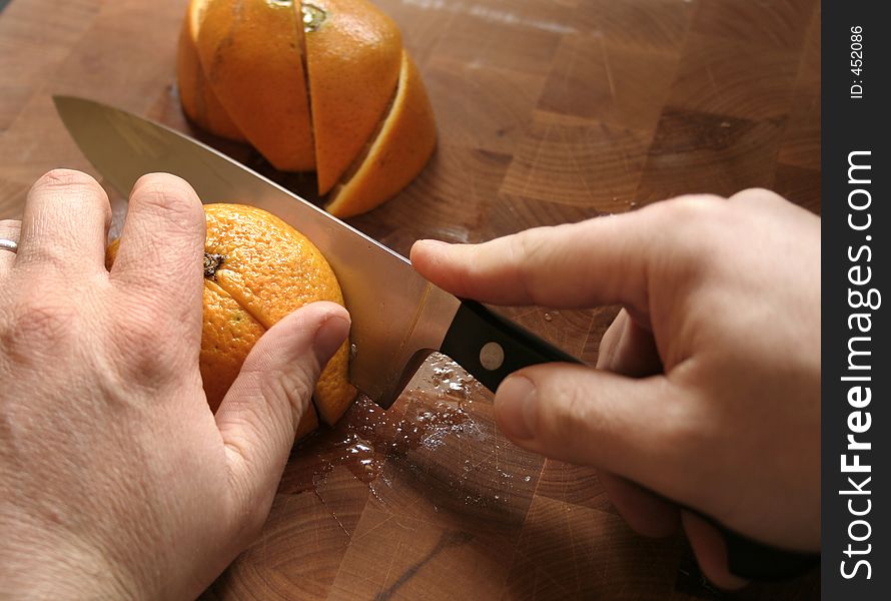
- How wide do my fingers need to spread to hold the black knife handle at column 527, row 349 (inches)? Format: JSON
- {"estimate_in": 1.0}
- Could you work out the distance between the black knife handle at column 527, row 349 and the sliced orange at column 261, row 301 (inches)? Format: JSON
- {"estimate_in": 3.2}
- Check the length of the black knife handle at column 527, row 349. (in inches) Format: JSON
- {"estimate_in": 4.9}
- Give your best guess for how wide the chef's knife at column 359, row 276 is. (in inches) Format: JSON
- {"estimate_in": 1.7}
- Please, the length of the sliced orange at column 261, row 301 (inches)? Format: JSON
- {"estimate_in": 2.9}
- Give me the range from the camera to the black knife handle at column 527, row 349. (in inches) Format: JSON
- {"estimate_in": 15.3}
